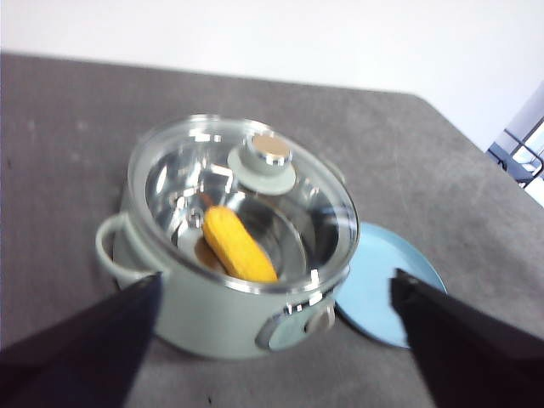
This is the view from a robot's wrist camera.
1. What's the remaining forward stroke to the corn at (236, 250)?
0.244 m
2. Sighting down the gripper, is the lid at (201, 161) within 0.04 m of that line?
no
3. The corn at (236, 250): left or right of the hand?
left
4. Is the lid at (201, 161) beyond where the jaws end up after a 0.21 m advance along their pointing direction?
yes
